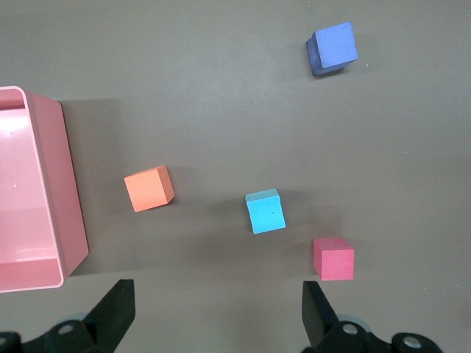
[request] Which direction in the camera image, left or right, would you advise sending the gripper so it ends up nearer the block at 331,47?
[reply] Right.
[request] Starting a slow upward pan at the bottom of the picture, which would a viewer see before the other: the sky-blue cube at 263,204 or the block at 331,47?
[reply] The sky-blue cube.
